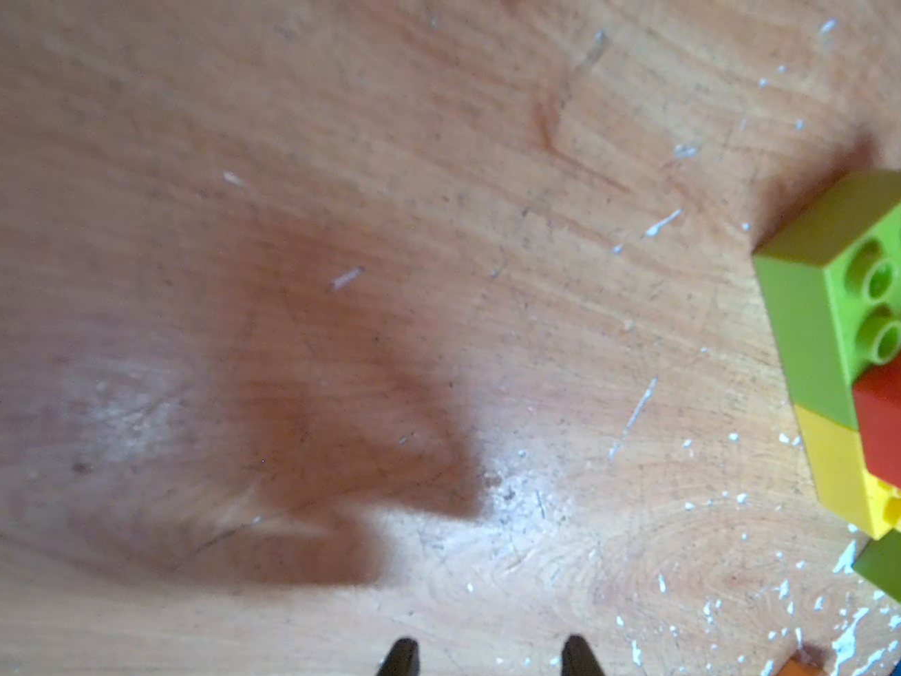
Is the yellow brick at (869, 503) closer to the image's left edge than to its right edge? Format: JSON

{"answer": "no"}

Is the yellow brick at (869, 503) inside a full-height crop that spans from the image's left edge to the gripper? Format: JSON

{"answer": "no"}

